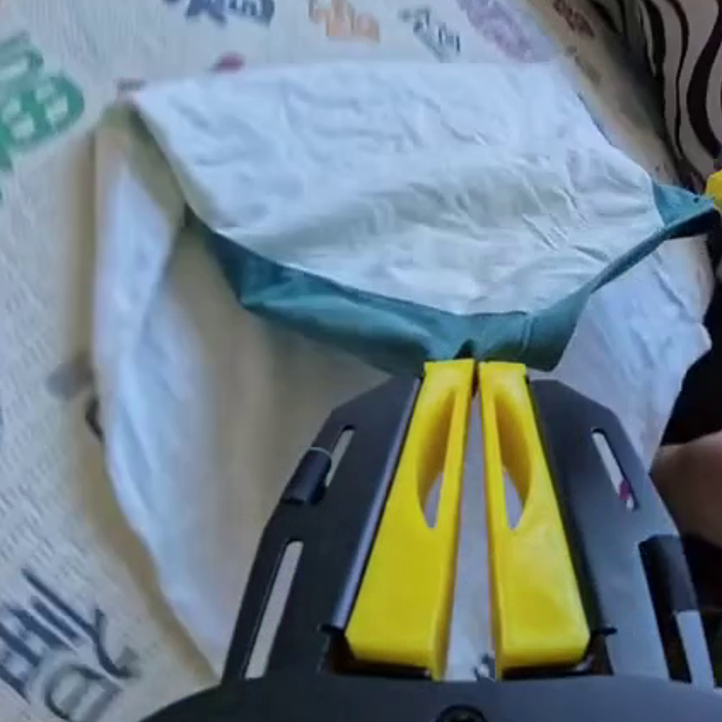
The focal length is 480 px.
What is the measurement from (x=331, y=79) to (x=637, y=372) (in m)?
0.369

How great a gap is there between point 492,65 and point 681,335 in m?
0.365

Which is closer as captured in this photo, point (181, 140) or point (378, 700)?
point (378, 700)

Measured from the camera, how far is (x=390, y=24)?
14.15 inches

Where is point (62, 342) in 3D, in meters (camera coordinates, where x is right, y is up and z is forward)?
(-0.144, 0.008, 0.212)

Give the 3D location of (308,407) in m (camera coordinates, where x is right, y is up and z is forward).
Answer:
(-0.028, -0.024, 0.258)

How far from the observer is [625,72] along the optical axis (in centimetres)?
65.6

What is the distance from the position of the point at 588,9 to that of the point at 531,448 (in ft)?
3.169

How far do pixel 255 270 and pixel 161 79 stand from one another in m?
0.146

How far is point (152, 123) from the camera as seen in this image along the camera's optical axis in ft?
0.798

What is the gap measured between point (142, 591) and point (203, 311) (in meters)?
0.138

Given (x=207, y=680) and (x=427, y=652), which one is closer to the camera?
(x=427, y=652)

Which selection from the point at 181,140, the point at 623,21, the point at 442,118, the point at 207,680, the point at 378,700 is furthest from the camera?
the point at 623,21

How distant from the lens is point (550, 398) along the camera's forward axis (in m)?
0.099

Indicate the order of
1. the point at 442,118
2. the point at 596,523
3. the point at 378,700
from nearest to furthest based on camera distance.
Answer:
the point at 378,700 < the point at 596,523 < the point at 442,118

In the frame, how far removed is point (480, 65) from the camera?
403 millimetres

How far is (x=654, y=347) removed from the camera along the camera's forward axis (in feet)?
1.409

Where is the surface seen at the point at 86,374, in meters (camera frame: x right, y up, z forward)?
(-0.131, -0.007, 0.214)

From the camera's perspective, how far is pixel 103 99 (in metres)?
0.242

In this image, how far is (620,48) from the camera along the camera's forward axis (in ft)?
2.275

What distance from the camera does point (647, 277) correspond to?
45.5 centimetres
